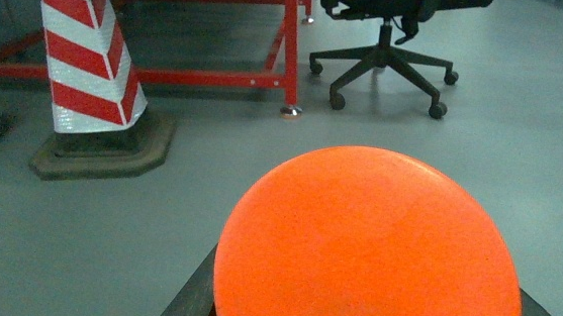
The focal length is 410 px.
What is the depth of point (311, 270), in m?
0.061
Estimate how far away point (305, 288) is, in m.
0.061
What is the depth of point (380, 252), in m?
0.062
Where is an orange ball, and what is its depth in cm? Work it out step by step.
Pixel: (367, 275)
Edge pixels: (214, 265), (513, 265)
Size in pixels = 513 - 214 = 299 px
Real size ≈ 4.8 cm
Depth = focal length × real size / size in pixels = 410 × 4.8 / 299 = 6.6 cm
